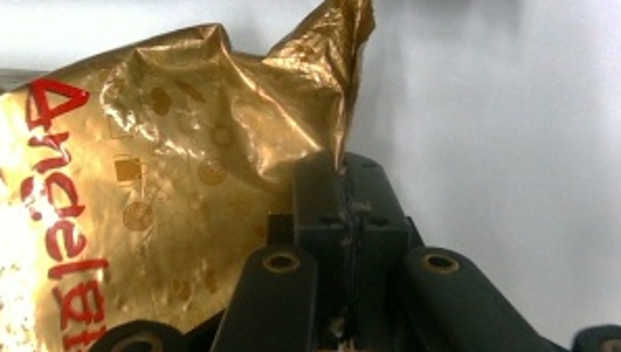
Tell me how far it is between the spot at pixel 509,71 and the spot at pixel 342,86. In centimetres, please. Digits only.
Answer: 6.2
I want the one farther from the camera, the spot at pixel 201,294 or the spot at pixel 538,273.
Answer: spot at pixel 538,273
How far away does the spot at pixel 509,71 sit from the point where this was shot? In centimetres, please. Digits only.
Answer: 12.7
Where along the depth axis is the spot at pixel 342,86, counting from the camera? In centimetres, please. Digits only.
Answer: 8.9
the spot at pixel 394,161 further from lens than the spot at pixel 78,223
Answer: Yes
